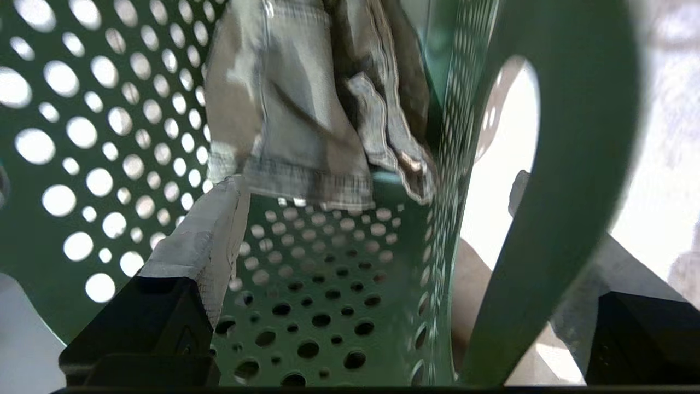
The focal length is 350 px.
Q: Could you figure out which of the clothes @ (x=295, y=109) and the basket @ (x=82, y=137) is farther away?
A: the clothes
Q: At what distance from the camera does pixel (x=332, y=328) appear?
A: 315mm
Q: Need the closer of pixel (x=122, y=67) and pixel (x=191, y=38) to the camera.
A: pixel (x=122, y=67)
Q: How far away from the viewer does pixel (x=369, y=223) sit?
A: 416mm
